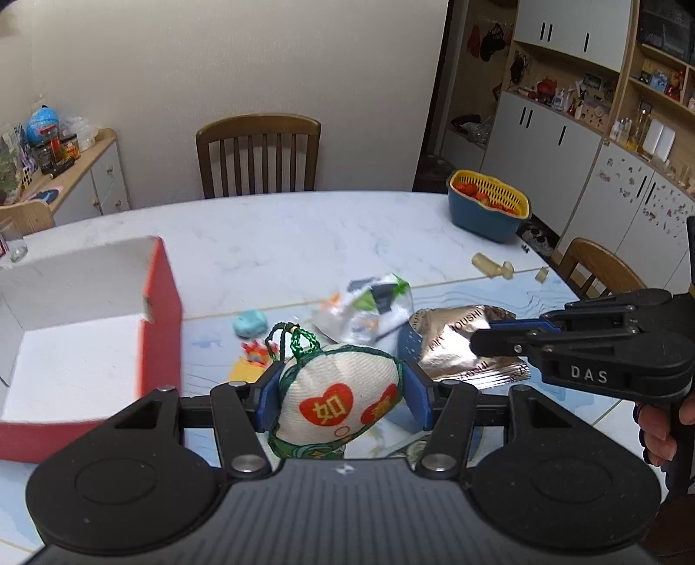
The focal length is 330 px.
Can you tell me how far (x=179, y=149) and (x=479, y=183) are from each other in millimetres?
1044

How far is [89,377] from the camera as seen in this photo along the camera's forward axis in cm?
28.2

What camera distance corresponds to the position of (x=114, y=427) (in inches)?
2.58

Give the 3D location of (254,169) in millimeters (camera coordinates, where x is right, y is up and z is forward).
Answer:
(-344, 461, 1164)

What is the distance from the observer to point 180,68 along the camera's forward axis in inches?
32.58

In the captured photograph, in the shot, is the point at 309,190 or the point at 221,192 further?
the point at 309,190

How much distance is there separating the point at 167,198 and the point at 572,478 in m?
1.401

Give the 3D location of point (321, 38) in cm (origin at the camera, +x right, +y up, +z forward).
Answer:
(-7.9, 91.0, 92.0)

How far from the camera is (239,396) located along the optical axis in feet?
0.331

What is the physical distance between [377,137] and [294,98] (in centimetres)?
40.4

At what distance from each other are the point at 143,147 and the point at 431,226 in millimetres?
1075

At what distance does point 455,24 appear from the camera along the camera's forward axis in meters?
2.145

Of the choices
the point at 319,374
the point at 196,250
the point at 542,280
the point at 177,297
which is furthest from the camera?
the point at 542,280

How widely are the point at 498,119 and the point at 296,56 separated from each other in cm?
195.6

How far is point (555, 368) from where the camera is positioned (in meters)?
0.142

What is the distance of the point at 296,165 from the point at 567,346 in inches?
47.33

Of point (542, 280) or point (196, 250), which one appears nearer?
point (196, 250)

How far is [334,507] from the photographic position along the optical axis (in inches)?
1.85

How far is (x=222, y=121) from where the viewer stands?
0.955 meters

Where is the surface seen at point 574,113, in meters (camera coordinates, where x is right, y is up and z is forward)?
(1.716, 1.303, 1.688)

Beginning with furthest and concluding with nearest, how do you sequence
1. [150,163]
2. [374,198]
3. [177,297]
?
[150,163], [374,198], [177,297]

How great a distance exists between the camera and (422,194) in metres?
0.693

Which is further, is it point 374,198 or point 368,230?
point 374,198
